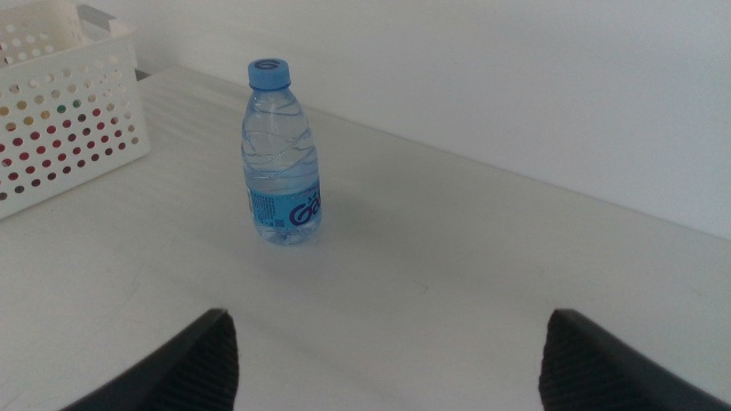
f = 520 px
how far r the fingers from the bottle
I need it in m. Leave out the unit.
0.318

